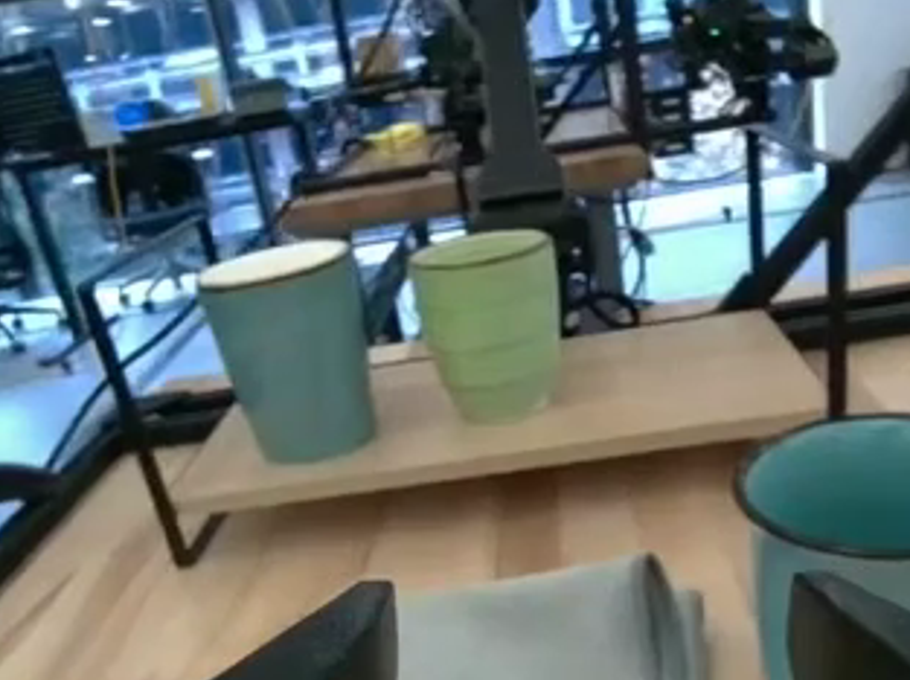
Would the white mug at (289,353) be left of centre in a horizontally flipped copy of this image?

No.

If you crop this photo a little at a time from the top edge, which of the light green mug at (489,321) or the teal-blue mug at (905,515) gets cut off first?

The light green mug.

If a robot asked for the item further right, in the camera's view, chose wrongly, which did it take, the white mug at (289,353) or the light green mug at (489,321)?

The white mug.

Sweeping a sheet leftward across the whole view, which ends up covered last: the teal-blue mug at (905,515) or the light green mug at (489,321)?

The light green mug.

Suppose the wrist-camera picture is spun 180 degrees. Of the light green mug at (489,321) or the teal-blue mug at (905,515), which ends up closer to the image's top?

The teal-blue mug.

